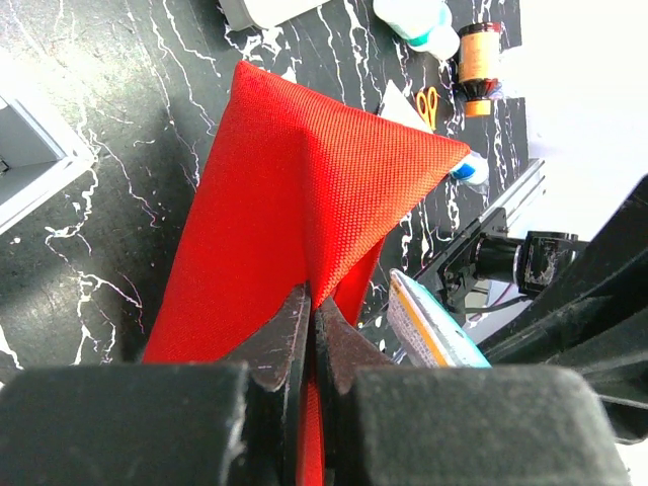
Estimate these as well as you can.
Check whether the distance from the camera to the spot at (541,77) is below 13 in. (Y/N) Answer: N.
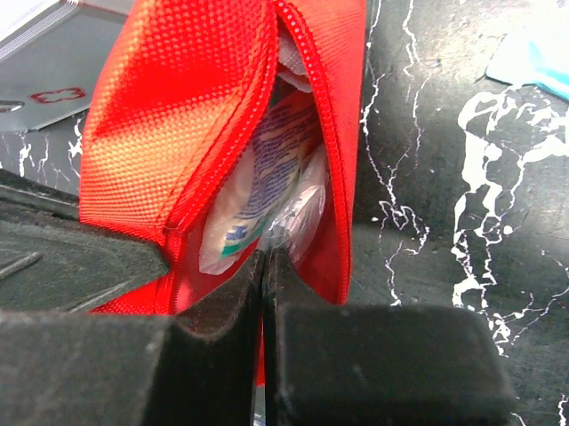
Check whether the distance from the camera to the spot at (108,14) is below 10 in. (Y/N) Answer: Y.
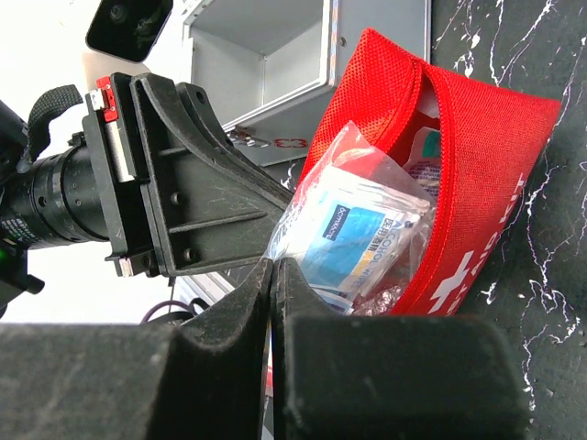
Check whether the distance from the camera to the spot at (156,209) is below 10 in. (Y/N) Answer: Y.
